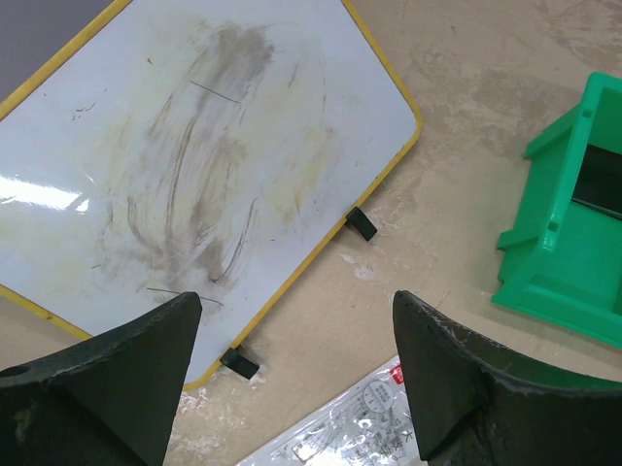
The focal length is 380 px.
In this shot, the vertical image direction of the green bin at 560,274 with respect to the smudged whiteboard at 197,149 is down.
To align with the gripper, the green bin at 560,274 must be shifted in the image frame to the left.
In the image, the sideways direction toward the smudged whiteboard at 197,149 for the gripper is left.
